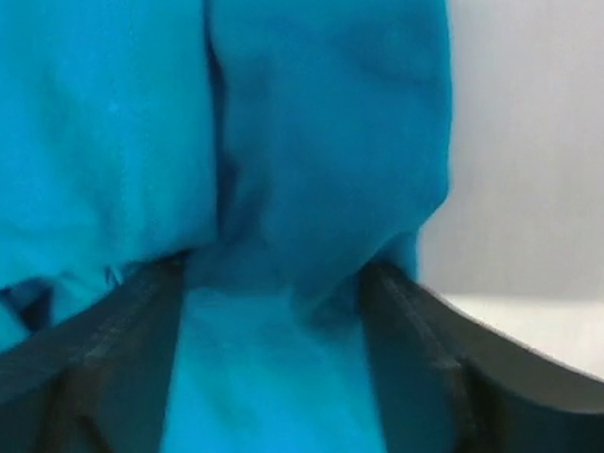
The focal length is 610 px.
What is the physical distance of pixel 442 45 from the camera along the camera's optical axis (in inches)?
4.47

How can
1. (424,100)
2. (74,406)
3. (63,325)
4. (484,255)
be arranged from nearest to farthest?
(74,406)
(63,325)
(424,100)
(484,255)

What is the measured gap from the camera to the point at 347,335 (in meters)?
0.150

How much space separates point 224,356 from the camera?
0.160 metres

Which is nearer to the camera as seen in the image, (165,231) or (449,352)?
(449,352)

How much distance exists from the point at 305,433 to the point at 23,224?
92 millimetres

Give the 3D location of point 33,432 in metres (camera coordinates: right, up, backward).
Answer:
(-0.029, -0.022, -0.064)

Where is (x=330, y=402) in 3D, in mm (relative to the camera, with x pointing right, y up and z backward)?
(7, -46, -161)

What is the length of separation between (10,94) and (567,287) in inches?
5.29

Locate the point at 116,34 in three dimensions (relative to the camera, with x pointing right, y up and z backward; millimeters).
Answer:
(-37, 38, -118)

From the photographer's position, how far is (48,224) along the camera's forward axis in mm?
141

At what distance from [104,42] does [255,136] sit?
36 millimetres

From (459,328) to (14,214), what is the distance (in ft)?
0.341

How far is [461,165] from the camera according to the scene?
13.3cm

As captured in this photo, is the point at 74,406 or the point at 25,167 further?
the point at 25,167

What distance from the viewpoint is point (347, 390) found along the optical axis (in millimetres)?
159

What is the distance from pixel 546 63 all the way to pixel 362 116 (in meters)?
0.037

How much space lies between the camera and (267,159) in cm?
12.8

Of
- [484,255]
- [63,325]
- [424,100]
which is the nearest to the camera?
[63,325]

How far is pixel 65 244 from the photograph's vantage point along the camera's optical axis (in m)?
0.142

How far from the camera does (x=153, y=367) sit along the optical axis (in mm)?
124

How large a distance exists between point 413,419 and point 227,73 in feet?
0.244

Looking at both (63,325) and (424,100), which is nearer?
(63,325)
